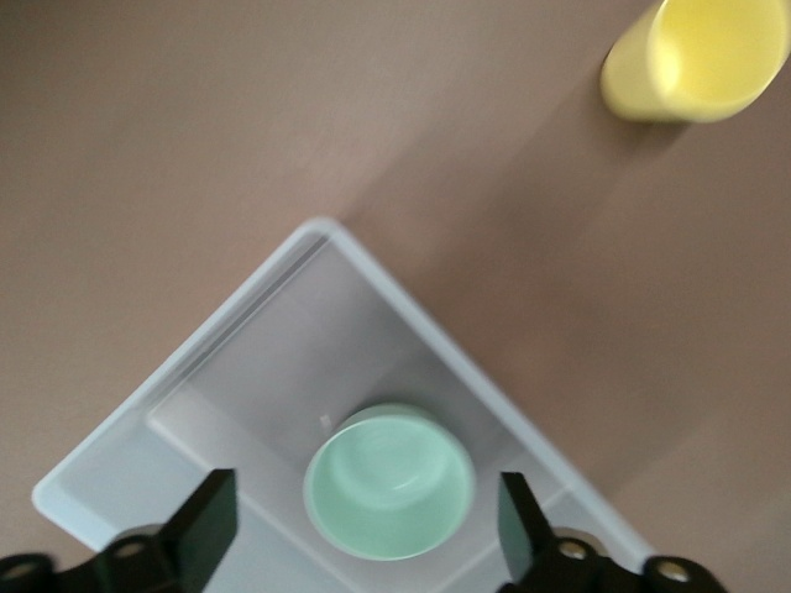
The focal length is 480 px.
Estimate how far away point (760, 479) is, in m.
0.411
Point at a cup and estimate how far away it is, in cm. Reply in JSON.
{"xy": [388, 493], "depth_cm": 40.1}
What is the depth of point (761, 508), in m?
0.418
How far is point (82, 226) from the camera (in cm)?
34.3
